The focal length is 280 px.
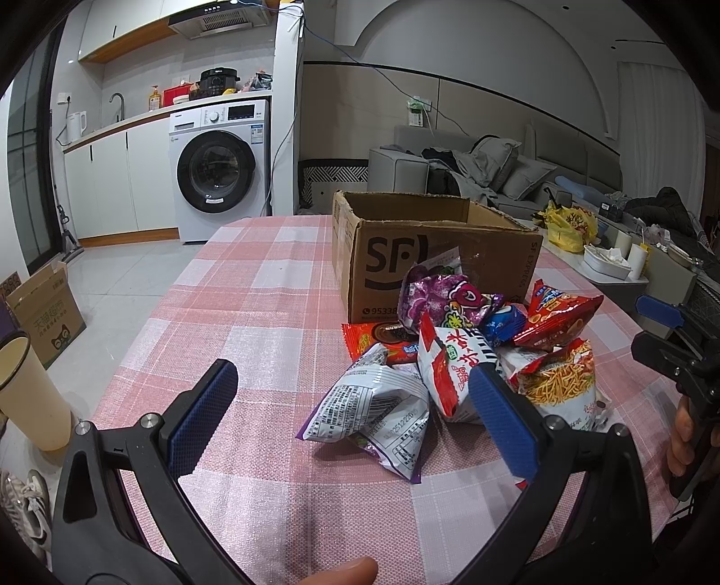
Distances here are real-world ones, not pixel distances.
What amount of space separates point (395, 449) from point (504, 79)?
3.30 m

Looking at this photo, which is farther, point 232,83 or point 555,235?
point 232,83

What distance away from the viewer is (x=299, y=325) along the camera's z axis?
0.36 m

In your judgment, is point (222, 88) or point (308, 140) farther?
point (308, 140)

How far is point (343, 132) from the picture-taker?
2225mm

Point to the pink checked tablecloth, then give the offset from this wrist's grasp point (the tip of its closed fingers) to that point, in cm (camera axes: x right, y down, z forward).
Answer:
(270, 288), offset (-13.2, -2.6, 30.0)

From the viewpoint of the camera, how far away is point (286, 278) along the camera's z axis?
18.19 inches

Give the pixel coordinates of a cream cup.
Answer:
(27, 396)

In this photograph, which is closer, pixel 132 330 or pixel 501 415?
pixel 501 415

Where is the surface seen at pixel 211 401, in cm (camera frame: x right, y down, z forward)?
(-5.3, 4.4, 8.7)

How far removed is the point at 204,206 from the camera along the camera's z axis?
6.097 feet

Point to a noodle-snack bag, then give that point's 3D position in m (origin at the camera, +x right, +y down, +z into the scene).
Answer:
(558, 378), at (0.172, 0.080, 0.174)

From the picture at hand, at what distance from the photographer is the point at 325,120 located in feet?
7.05

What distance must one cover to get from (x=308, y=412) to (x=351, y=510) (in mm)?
106

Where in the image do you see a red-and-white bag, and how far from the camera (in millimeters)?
(450, 365), 215 millimeters

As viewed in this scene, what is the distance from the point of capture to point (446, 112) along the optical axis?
2205 mm

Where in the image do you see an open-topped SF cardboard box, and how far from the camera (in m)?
(432, 252), 0.310 m

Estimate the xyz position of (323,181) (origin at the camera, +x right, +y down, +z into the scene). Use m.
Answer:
(-0.275, -0.937, 2.415)

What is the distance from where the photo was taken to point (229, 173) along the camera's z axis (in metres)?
1.80

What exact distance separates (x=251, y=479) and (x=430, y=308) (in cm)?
23.7

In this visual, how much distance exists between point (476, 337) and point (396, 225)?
0.469 ft

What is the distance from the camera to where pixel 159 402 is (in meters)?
0.22

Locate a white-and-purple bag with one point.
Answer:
(374, 405)
